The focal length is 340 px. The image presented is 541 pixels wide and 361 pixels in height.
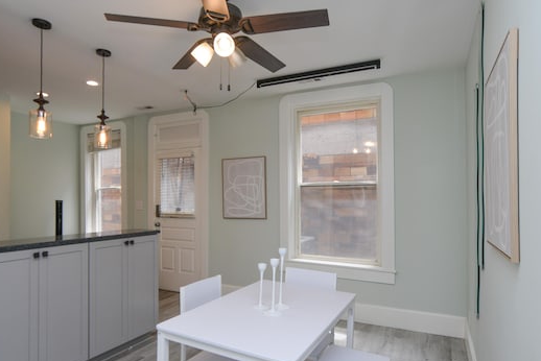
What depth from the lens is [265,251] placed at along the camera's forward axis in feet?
13.7

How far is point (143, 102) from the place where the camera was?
14.8 ft

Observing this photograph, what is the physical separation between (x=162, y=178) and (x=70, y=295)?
2.65 m

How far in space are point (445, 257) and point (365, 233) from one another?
780 mm

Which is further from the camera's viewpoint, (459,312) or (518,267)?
(459,312)

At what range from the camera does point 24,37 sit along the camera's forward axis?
258 centimetres

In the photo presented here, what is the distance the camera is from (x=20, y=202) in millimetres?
4912

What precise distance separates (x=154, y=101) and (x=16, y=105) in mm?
1963

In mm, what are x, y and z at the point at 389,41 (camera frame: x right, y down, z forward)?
(940, -1111, 2814)

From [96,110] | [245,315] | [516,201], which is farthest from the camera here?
[96,110]

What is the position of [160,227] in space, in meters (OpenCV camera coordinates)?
(-1.63, 0.70, 4.95)

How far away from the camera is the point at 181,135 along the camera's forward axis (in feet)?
15.9

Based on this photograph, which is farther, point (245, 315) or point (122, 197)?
point (122, 197)

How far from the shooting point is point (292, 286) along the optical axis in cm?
240

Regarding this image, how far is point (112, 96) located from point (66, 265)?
2.45 meters

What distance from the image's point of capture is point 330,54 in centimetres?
307

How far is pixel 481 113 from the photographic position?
2.21m

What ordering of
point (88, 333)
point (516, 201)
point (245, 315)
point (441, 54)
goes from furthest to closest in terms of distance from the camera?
point (441, 54) → point (88, 333) → point (245, 315) → point (516, 201)

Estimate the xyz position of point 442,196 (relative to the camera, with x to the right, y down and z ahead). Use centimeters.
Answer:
(166, 16, 340)

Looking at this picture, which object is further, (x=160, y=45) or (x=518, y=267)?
(x=160, y=45)

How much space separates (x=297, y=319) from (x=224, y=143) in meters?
3.12

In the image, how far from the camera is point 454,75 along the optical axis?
3.37m

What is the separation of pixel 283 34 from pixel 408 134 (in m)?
1.68
